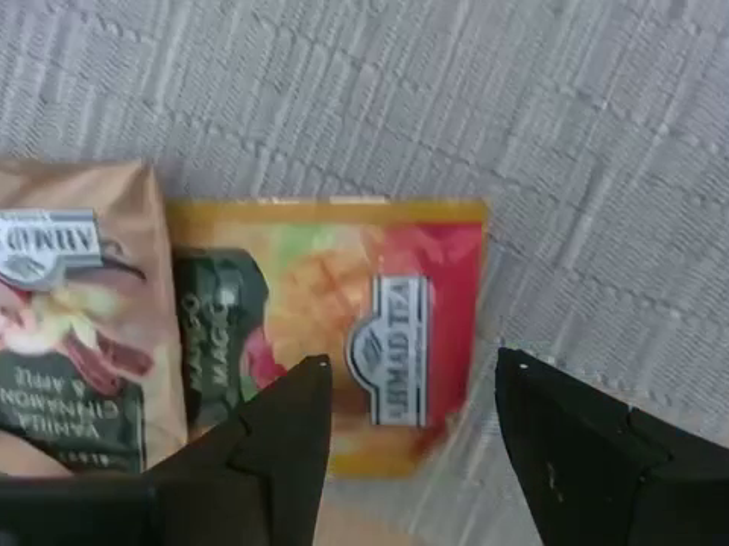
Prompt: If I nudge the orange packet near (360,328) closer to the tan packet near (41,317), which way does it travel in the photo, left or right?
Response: left

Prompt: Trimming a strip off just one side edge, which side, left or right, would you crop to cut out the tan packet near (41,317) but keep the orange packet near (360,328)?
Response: left

